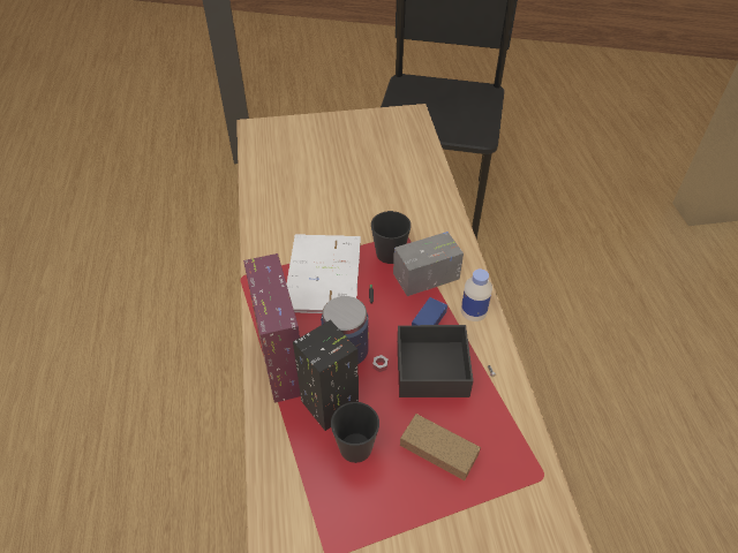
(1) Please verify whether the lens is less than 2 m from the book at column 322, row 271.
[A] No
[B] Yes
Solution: B
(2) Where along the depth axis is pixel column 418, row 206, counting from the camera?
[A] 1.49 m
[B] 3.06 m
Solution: A
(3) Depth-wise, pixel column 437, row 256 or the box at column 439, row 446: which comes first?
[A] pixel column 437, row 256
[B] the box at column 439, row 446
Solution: B
